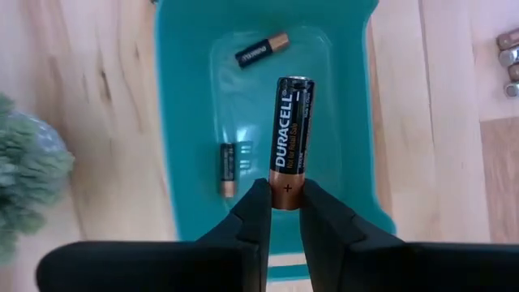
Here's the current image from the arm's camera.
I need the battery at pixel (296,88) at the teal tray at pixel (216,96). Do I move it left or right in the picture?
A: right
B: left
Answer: B
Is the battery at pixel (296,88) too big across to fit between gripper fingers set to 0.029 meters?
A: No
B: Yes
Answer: A
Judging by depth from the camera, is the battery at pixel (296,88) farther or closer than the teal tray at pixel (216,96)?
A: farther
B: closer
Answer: B
